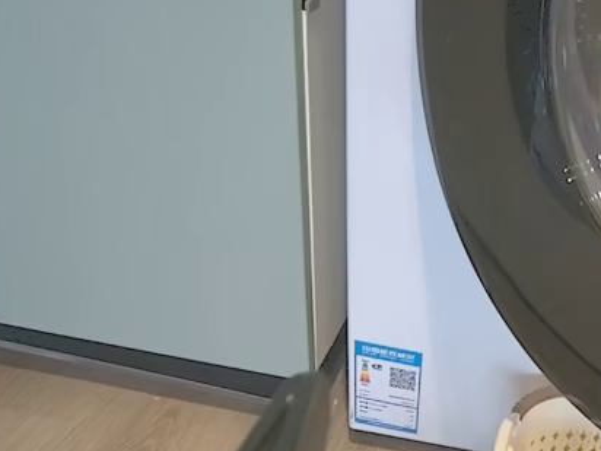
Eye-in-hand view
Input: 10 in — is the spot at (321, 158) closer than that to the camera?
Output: No
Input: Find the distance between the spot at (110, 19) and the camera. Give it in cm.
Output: 59.8
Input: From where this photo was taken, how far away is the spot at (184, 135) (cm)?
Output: 62.6
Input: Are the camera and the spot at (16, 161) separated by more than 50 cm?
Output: Yes
